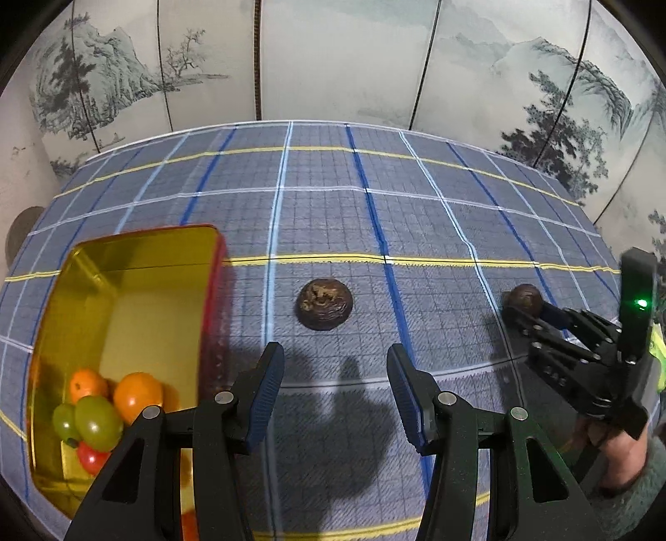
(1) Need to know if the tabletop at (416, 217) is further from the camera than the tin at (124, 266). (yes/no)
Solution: yes
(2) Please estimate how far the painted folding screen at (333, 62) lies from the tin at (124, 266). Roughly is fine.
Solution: 73 centimeters
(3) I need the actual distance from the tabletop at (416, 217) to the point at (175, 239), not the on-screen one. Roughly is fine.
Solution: 25 centimeters
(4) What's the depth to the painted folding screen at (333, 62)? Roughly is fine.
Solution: 53 centimeters
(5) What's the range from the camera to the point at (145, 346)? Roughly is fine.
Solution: 16 centimeters
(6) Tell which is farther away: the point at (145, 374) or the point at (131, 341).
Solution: the point at (131, 341)
